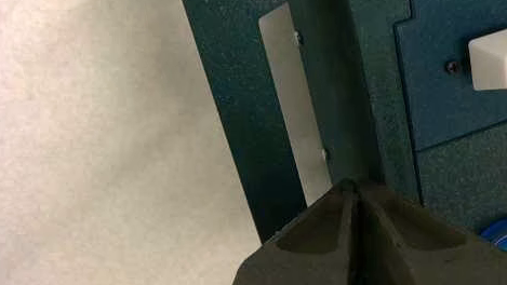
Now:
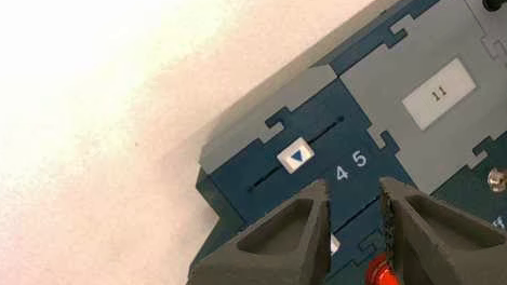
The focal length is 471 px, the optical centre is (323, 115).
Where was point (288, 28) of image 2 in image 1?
out of view
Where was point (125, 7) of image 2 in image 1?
out of view
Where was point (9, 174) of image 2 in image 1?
out of view
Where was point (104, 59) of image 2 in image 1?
out of view
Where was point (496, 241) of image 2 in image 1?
on the gripper
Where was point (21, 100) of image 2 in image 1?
out of view
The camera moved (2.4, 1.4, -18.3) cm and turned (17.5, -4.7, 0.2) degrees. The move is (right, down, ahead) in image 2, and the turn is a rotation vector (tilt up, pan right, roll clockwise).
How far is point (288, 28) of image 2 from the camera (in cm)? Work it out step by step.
Match in image 1: out of view, so can't triangulate
Estimated depth ~ 37.7 cm
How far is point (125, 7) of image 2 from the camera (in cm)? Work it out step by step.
Match in image 1: out of view, so can't triangulate
Estimated depth ~ 34.9 cm
